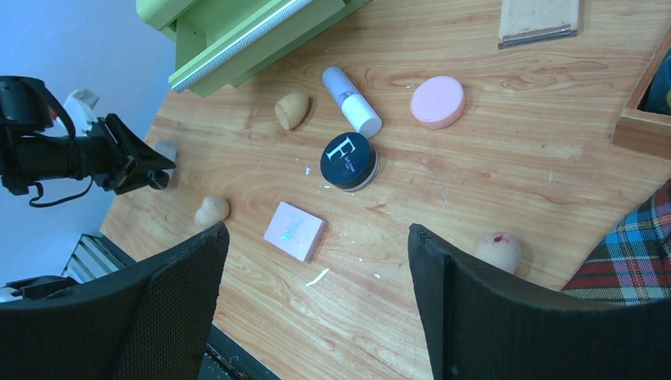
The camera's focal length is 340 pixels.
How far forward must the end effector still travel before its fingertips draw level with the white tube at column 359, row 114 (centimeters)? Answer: About 22.8 centimeters along the axis.
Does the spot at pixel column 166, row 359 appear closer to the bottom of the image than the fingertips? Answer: Yes.
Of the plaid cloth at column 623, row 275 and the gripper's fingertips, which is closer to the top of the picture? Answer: The gripper's fingertips are closer to the top edge than the plaid cloth at column 623, row 275.
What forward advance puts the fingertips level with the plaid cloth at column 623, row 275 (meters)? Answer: 0.020 meters ahead.
